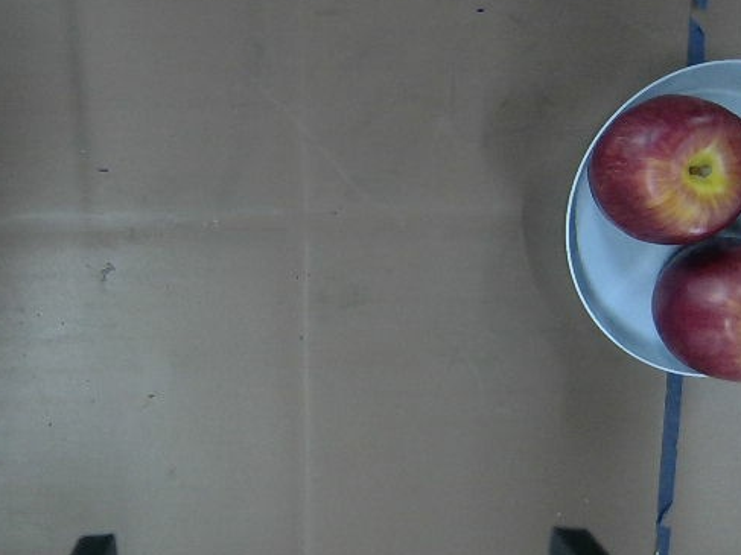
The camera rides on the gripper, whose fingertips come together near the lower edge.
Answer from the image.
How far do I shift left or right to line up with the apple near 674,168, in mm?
185mm to the right
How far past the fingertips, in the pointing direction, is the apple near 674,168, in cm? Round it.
About 21cm
